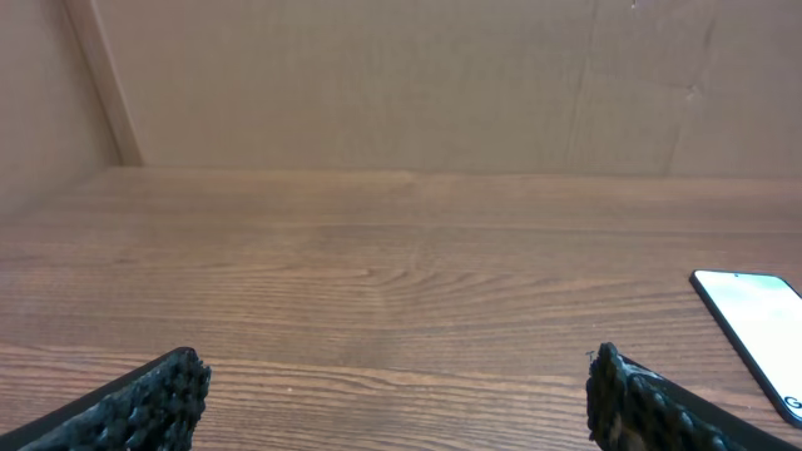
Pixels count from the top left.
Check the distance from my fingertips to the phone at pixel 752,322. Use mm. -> About 364 millimeters from the phone at pixel 752,322.
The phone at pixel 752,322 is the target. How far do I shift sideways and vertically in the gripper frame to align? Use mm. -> You'd move 281 millimeters to the right and 139 millimeters down.
